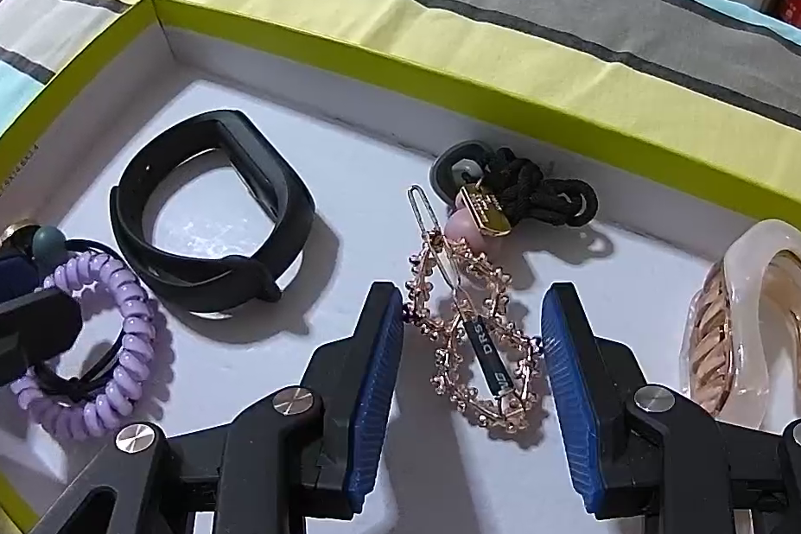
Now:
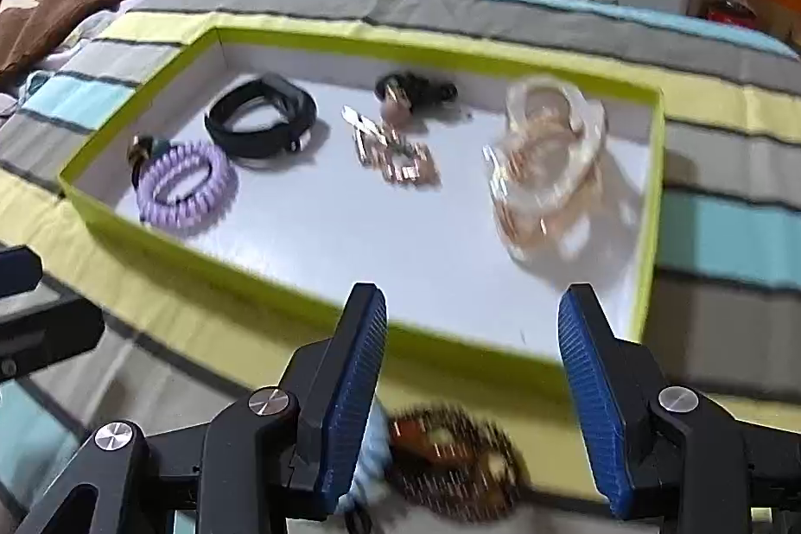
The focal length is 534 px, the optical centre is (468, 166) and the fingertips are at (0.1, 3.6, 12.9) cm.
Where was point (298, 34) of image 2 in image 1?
[284, 30]
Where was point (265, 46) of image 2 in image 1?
[231, 41]
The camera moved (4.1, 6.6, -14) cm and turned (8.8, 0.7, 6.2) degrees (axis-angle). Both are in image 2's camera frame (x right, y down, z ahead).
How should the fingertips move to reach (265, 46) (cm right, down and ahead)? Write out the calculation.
Match in image 1: (231, 41)
Lens distortion: significant, but it mostly cancels in the depth
Without the rotation = (231, 41) rotated by (-8.8, -0.7, -6.2) degrees = (220, 151)
Parallax in y = 151 - 46 = 105 px
Pixels from centre = 151 - 166 = -15 px
Depth = (focal length × move down - pixels from centre × move ahead) / parallax = (534 × 6.6 - (-15) × (-14)) / 105 = (3524.4 - 210) / 105 = 3314.4 / 105 = 31.6 cm
Right of the camera ≈ -12.9 cm
Down from the camera ≈ -7.6 cm
From the fingertips = (right, down, depth) - fingertips = (-12.9, -7.6, 31.6) - (0.1, 3.6, 12.9) = (-13.0, -11.2, 18.7) cm
Would the fingertips close on that exact spot? no
